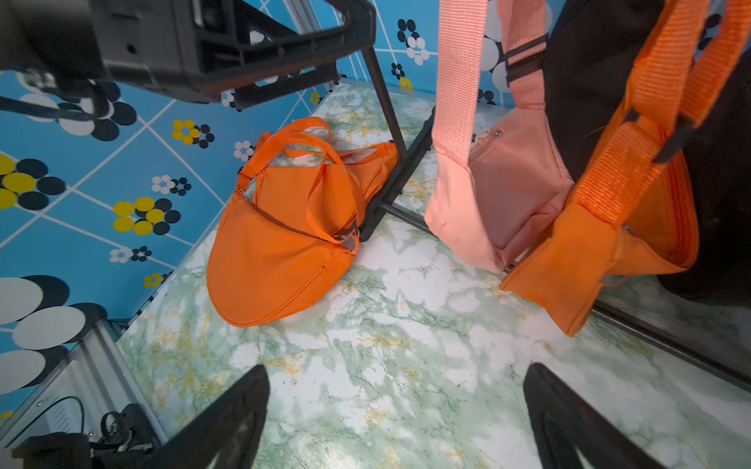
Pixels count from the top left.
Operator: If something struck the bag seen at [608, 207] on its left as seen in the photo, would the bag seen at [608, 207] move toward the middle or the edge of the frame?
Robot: the edge
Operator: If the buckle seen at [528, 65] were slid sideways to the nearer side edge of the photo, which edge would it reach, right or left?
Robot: right
